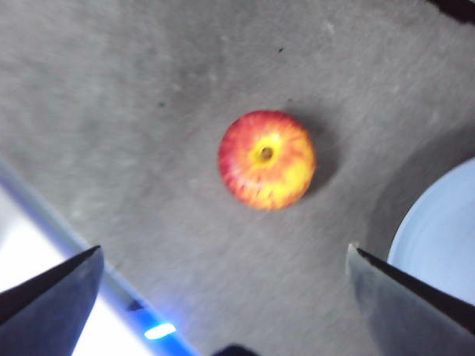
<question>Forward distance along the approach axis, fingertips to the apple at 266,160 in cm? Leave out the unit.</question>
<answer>11.6</answer>
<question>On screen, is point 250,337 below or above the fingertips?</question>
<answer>below</answer>
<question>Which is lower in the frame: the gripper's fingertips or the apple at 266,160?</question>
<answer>the gripper's fingertips</answer>
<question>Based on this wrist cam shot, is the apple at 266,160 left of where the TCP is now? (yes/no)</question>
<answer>no</answer>
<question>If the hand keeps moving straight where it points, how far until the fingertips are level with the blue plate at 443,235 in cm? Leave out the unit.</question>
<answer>11.4</answer>
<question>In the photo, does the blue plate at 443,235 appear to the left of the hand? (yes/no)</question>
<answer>no</answer>
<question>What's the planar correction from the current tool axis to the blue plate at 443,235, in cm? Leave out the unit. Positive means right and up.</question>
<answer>15.7, -5.5</answer>
